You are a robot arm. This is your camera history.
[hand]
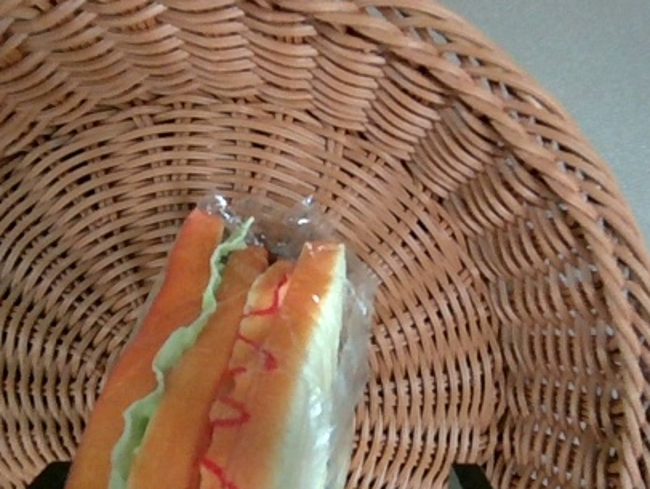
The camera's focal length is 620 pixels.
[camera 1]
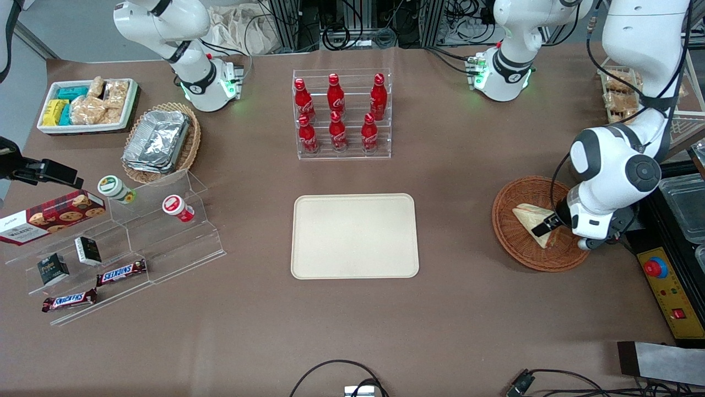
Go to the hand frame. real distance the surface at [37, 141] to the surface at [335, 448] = 142 mm
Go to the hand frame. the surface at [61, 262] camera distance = 213 mm
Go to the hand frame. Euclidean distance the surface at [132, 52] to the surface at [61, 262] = 76 mm
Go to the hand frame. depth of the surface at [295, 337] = 155 mm
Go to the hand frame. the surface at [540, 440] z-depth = 215 mm
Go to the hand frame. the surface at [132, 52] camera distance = 187 mm
